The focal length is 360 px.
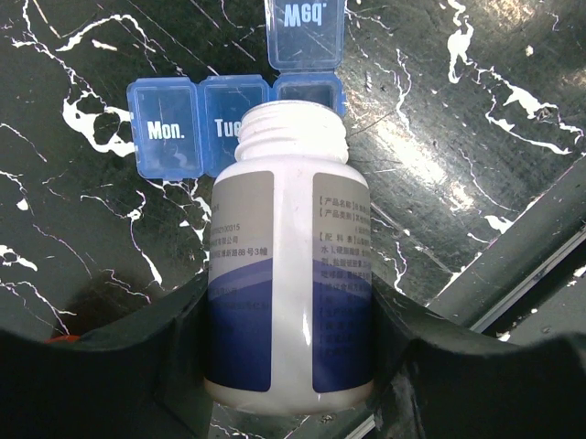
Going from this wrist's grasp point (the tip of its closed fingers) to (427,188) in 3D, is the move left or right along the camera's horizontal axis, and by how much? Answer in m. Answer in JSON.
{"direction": "right", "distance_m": 0.065}

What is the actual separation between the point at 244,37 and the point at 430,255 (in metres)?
0.134

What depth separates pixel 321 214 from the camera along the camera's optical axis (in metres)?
0.092

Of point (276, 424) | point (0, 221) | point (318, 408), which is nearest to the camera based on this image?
point (318, 408)

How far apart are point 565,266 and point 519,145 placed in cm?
7.2

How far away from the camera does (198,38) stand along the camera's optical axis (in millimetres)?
153

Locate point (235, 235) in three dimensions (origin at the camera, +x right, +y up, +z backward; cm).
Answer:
(-1.6, -0.3, -9.5)

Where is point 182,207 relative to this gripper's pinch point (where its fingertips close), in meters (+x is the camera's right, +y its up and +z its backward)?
(-0.053, 0.027, -0.027)

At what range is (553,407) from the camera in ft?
0.098

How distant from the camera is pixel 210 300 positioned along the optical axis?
0.100 meters

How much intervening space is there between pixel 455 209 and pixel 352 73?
0.081 meters

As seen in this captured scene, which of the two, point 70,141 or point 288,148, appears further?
point 70,141

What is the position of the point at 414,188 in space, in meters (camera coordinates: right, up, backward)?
(0.057, 0.016, -0.169)

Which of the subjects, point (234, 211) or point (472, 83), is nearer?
point (234, 211)

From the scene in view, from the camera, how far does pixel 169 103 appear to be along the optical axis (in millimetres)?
140

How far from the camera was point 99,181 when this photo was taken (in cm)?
17.3

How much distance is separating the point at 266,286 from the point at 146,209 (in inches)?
4.42

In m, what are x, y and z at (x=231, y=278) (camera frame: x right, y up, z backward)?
(-0.017, -0.015, -0.094)

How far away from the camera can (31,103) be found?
164 mm

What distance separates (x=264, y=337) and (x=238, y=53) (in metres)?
0.123

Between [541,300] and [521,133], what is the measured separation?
8.8 centimetres

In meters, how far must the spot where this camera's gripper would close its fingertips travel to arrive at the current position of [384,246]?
0.055

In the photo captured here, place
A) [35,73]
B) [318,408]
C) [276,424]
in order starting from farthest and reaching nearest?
1. [276,424]
2. [35,73]
3. [318,408]

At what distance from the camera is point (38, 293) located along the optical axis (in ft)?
0.635

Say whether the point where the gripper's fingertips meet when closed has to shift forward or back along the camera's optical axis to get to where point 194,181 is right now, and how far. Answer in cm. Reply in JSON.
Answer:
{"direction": "forward", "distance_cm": 2.3}

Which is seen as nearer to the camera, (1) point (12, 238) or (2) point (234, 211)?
(2) point (234, 211)

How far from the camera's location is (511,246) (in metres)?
0.193
